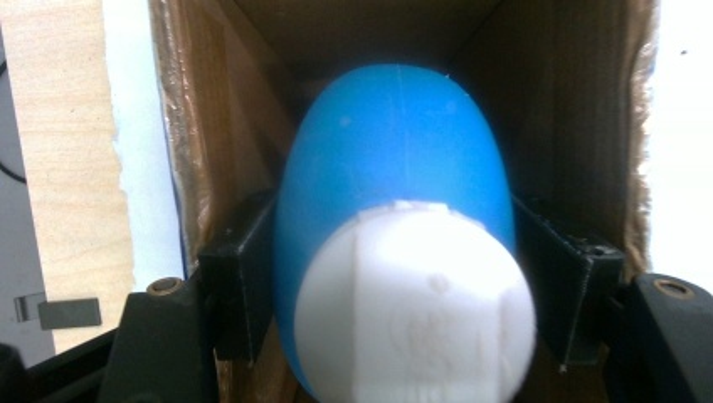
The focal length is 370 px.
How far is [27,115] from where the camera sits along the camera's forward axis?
25.9cm

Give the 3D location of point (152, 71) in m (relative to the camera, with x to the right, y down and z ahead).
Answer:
(-0.134, -0.086, 0.238)

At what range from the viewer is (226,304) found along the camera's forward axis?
68 millimetres

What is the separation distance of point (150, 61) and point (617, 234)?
0.269 m

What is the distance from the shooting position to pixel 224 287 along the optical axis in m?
0.067

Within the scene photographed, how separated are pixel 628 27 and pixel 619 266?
49mm

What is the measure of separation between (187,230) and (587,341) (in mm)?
84

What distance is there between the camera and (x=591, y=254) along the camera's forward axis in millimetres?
65

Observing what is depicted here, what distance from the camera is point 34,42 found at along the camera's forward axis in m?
0.254

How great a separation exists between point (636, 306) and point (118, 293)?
0.307 meters

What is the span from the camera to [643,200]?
0.247ft

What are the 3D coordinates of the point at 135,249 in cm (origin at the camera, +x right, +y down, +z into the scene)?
(-15.2, 3.3, 24.9)

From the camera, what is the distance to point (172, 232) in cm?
24.7

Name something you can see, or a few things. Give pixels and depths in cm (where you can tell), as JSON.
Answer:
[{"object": "open cardboard box", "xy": [570, 101], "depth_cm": 9.2}, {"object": "white cap", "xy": [396, 209]}]

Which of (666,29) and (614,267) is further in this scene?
(666,29)

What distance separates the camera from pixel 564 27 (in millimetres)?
93

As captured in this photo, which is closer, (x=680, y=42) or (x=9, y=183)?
(x=680, y=42)

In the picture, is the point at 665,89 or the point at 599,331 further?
the point at 665,89
